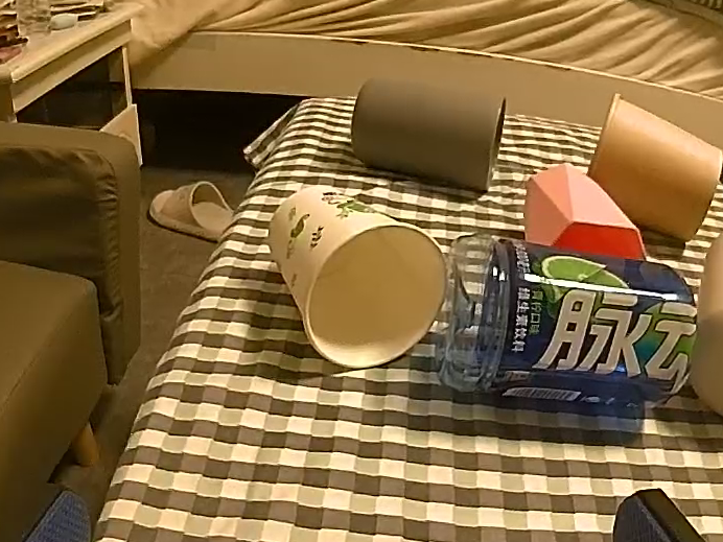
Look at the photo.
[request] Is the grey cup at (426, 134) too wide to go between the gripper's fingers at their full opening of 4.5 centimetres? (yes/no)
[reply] yes
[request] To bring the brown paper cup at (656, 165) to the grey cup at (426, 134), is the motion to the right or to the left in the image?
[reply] left
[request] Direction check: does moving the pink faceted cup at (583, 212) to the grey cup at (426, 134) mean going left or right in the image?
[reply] left
